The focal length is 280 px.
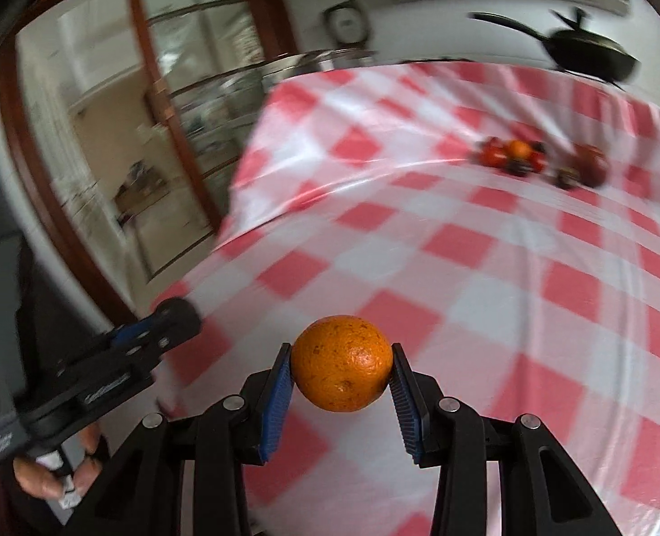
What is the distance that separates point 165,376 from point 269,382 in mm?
171

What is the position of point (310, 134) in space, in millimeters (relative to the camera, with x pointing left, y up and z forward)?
(28, 181, 343)

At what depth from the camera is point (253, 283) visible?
26.1cm

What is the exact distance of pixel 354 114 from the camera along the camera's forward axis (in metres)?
0.341

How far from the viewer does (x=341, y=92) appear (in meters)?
0.341

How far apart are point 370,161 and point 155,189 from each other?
4340 mm

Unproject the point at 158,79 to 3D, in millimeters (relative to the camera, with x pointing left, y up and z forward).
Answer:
(835, 925, 910)

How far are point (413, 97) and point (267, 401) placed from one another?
482mm

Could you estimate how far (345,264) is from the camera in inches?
9.78

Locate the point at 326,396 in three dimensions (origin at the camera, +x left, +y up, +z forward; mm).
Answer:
(2, -48, 97)

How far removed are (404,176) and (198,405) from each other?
0.375m

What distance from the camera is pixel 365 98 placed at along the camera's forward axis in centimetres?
35.0

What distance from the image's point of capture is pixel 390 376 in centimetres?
10.2

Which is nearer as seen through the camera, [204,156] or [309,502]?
[309,502]

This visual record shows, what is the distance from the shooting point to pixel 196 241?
2069mm

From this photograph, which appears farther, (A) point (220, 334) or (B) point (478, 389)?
(A) point (220, 334)

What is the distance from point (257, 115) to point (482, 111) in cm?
84.3

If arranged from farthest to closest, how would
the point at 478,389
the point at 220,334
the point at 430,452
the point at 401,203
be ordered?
the point at 401,203 > the point at 220,334 > the point at 478,389 > the point at 430,452

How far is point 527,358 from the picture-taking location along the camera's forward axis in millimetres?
133

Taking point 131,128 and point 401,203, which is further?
point 131,128

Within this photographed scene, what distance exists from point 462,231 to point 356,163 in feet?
0.628

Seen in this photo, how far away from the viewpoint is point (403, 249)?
247 millimetres

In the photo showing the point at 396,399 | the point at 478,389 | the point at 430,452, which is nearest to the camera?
the point at 430,452
